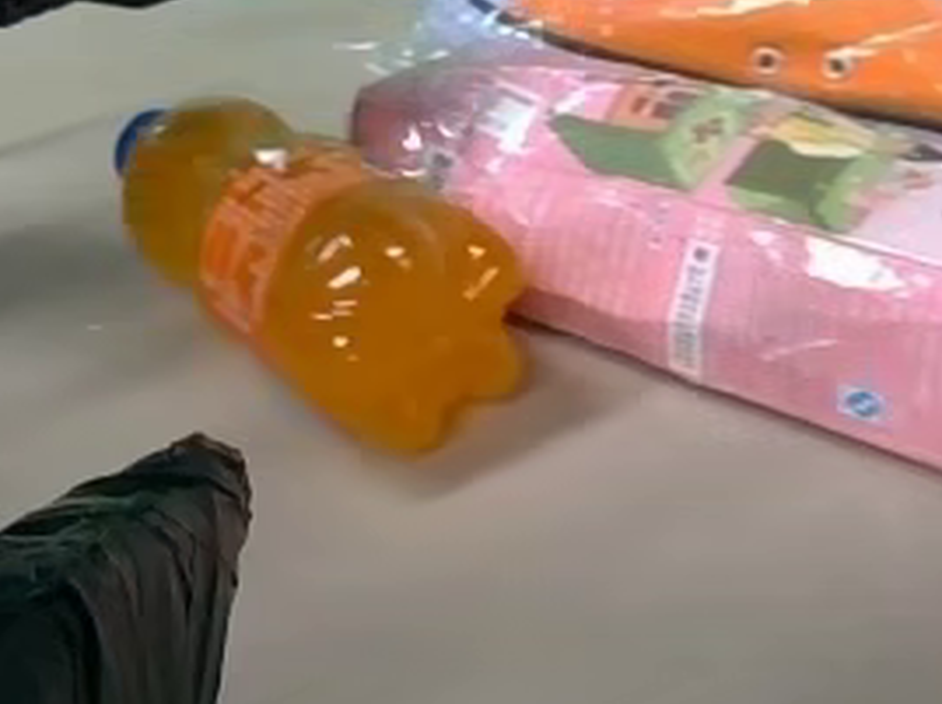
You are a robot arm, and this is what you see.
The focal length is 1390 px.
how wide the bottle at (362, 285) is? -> 0.052 m
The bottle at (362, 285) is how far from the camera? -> 0.318 m
